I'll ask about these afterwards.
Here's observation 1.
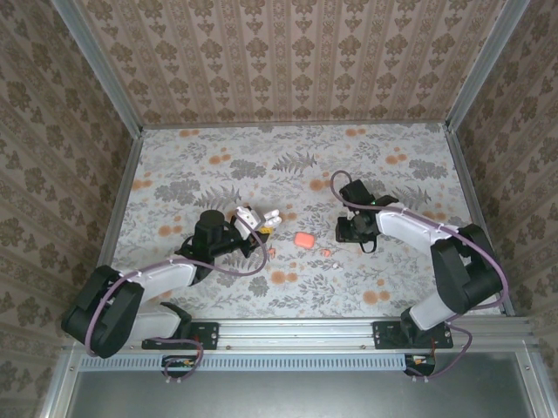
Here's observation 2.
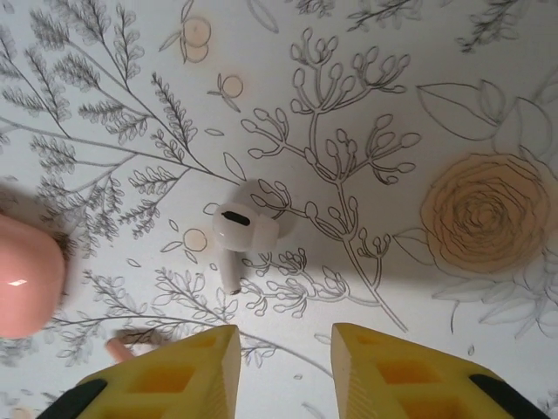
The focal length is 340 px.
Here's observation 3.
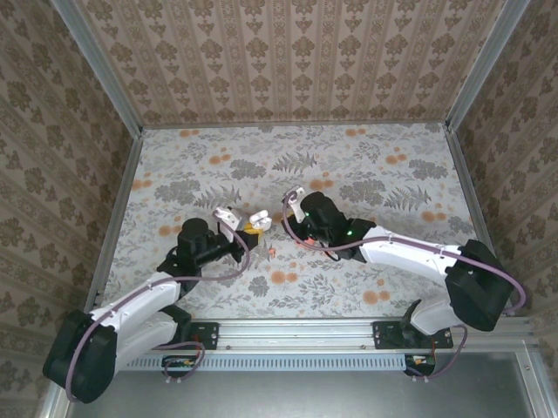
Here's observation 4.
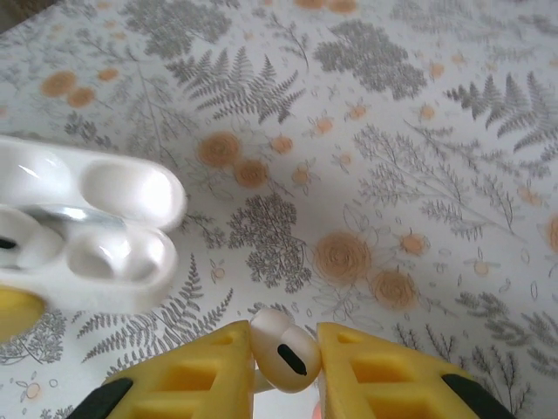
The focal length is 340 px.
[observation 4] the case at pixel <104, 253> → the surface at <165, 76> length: 314 millimeters.
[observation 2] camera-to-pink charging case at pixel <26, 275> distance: 117 millimeters.
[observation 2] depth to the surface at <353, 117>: 105 millimeters.
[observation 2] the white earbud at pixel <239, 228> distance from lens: 112 millimeters.
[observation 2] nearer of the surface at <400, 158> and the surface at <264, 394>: The surface at <400, 158>.
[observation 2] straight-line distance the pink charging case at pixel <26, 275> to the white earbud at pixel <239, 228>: 77 millimeters.
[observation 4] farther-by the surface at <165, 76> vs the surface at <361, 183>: 83 millimeters.
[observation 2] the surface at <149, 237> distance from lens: 127 millimeters.
